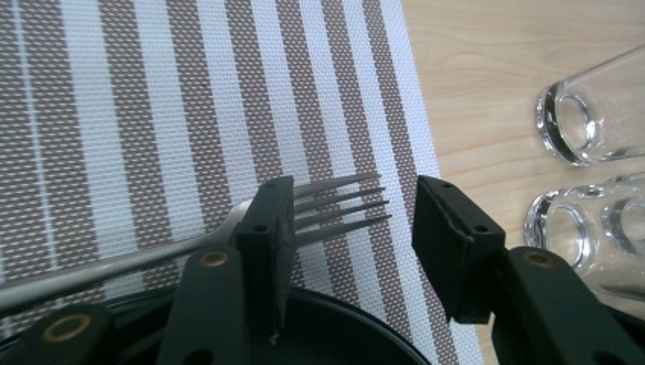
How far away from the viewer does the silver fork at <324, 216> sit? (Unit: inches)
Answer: About 5.6 in.
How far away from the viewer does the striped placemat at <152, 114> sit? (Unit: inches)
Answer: About 4.8 in.
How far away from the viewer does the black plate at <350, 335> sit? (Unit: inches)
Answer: About 4.6 in.
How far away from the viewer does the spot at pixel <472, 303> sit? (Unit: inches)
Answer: About 3.0 in.
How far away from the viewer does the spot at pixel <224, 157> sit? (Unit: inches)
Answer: About 5.1 in.
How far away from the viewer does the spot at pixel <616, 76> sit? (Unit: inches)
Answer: About 6.8 in.
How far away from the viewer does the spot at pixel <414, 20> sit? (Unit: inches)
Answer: About 7.1 in.
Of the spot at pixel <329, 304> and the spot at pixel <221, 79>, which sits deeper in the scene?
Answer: The spot at pixel <221, 79>.
